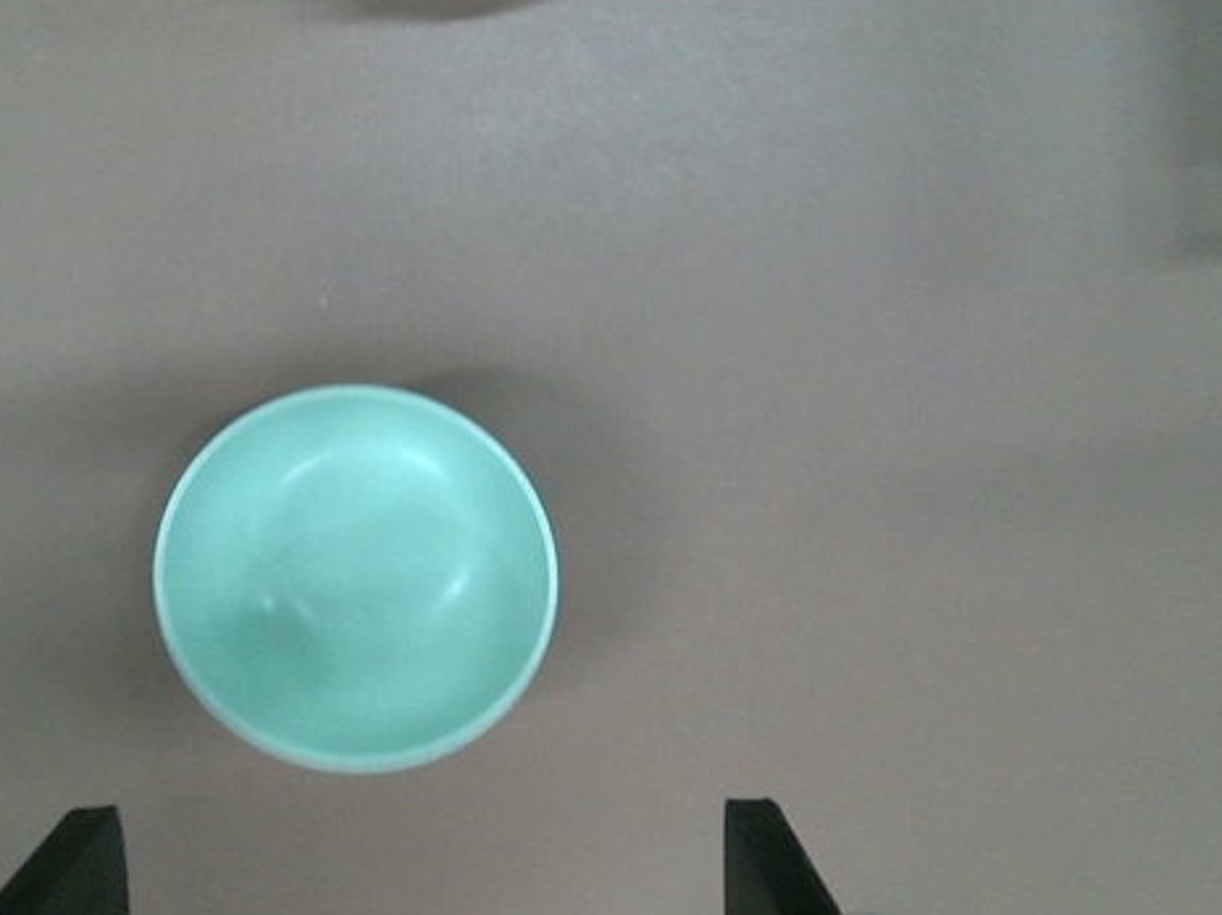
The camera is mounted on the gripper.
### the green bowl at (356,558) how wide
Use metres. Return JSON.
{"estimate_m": 0.140}

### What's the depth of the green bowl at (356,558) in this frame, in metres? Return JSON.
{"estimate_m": 0.375}

